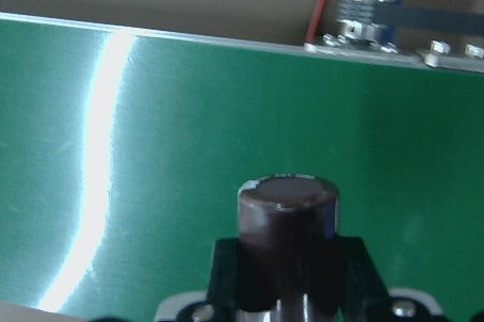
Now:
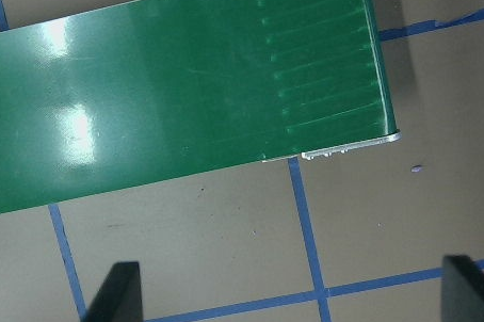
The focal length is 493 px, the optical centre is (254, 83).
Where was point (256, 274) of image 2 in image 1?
out of view
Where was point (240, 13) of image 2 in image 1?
[363, 121]
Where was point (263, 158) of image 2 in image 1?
out of view
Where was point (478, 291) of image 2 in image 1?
on the gripper
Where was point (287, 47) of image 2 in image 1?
[420, 204]
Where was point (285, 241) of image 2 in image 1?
out of view
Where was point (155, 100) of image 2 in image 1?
[173, 204]
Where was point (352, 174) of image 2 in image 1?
out of view
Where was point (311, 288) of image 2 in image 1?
out of view
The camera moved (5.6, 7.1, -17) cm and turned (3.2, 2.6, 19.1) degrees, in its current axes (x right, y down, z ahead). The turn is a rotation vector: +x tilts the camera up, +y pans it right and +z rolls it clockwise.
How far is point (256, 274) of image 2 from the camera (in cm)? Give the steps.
Same point in image 1: out of view, so can't triangulate
Depth: about 49.5 cm
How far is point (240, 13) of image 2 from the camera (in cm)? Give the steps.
Same point in image 1: (363, 121)
Lens distortion: small
Corrected for the turn = (363, 121) rotated by (-3.2, -2.6, -19.1) degrees = (351, 114)
Disparity in x = 351 - 240 = 111 px
Pixels from centre = 351 - 254 = 97 px
Depth = (focal length * move right - pixels from centre * move ahead) / disparity = (493 * 5.6 - 97 * (-17)) / 111 = (2760.8 - (-1649)) / 111 = 4409.8 / 111 = 39.7 cm
